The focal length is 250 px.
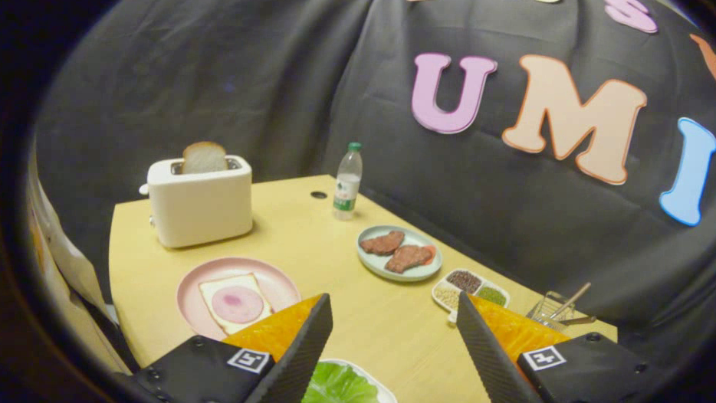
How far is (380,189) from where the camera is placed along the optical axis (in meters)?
0.910

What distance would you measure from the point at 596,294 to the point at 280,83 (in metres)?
1.252

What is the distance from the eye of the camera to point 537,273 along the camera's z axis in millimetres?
517

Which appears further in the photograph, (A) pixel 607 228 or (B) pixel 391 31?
(B) pixel 391 31

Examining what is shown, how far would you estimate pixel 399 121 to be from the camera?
2.567ft

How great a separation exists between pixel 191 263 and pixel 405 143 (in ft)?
2.338

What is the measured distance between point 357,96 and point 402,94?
0.203m

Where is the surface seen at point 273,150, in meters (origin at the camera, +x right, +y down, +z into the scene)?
(-0.339, -0.225, 0.934)

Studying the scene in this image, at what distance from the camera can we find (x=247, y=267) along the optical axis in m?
0.409

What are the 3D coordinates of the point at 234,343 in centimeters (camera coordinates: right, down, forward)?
(-5.7, 6.8, 8.1)

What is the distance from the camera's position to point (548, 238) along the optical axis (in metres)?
0.484

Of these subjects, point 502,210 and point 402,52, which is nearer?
point 502,210

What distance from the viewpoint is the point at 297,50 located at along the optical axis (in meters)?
0.756

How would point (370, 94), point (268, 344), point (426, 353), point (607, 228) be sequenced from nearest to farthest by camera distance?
point (268, 344)
point (426, 353)
point (607, 228)
point (370, 94)

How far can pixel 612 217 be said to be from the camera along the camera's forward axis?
0.343 metres

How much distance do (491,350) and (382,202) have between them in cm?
84.9

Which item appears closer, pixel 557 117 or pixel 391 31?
pixel 557 117

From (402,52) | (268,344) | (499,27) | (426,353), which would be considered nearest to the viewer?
(268,344)

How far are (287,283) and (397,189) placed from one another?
1.875 feet

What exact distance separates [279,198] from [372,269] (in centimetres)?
41.3

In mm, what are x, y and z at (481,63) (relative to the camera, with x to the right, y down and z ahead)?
(314, -432, 520)

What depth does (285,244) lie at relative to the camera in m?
0.538

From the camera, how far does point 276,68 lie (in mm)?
762
